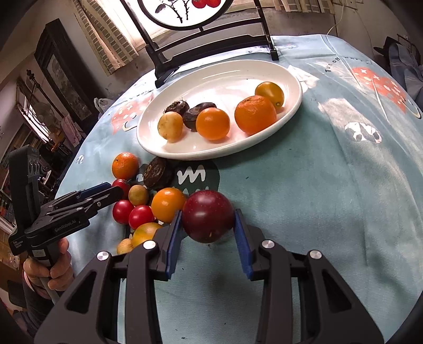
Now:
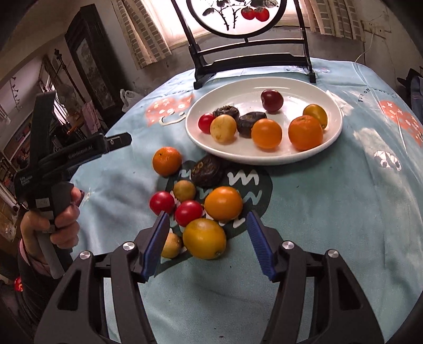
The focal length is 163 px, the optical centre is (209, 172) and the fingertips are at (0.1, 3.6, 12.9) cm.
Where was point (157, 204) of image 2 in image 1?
[118, 212]
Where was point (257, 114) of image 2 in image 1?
[205, 104]
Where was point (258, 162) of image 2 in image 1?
[202, 156]
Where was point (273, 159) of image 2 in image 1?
[217, 150]
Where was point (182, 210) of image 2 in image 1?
[134, 216]
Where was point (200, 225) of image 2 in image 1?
[147, 230]
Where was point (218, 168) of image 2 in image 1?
[164, 168]
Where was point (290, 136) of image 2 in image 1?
[237, 122]
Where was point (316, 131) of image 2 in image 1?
[265, 110]
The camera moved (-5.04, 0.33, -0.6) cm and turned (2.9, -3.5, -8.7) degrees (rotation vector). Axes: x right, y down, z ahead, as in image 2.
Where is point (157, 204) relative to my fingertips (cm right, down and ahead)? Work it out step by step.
In image 1: (118, 212)
Lens distortion: too large to triangulate
Depth: about 18.1 cm
Right of the camera: about -6.0 cm
Down from the camera: about 3.7 cm
Offset = (right, down, depth) - fingertips = (-6.0, 3.7, 18.1) - (0.1, 3.6, 12.9) = (-6.1, 0.1, 5.2) cm
Between the fingers? no
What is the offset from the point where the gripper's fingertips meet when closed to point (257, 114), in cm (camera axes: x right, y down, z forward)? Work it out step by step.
In image 1: (205, 104)
Lens distortion: too large to triangulate
Depth: about 21.8 cm
Right of the camera: about 7.0 cm
Down from the camera: about -8.4 cm
Offset = (right, down, depth) - fingertips = (7.0, -8.4, 21.8) - (0.1, 3.6, 12.9) = (6.9, -12.0, 8.9) cm
Between the fingers? no
